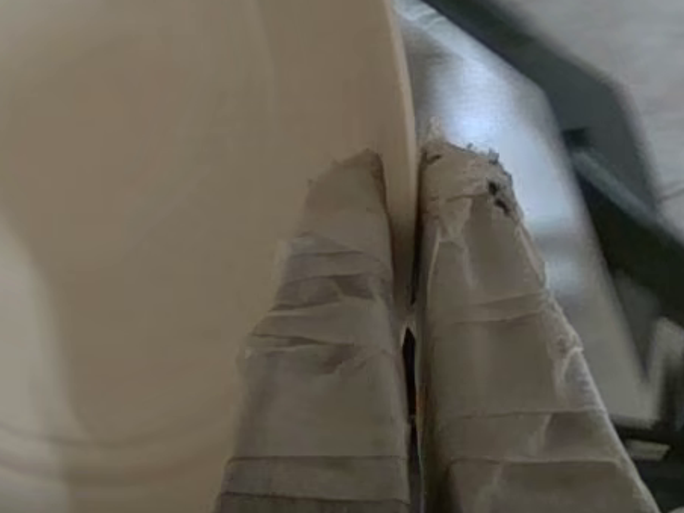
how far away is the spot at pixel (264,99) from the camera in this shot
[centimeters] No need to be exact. 17 cm
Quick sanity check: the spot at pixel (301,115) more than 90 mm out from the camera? yes
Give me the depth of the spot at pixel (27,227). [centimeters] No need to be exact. 20 cm
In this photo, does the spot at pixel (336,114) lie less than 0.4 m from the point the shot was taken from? yes
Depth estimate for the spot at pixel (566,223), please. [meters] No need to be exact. 0.48 m
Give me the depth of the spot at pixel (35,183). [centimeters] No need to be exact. 20 cm
